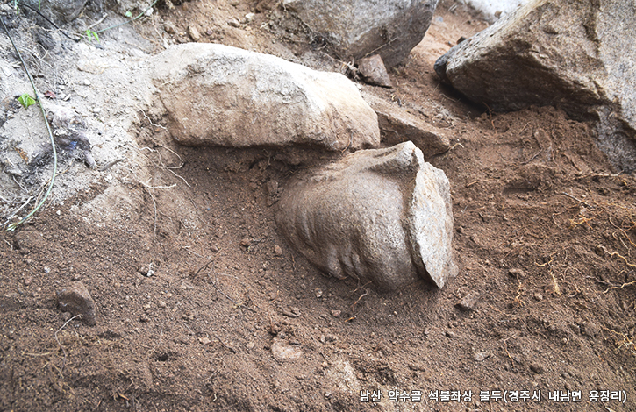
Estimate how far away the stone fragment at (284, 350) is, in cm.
162.0
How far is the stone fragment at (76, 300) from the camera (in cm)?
134.9
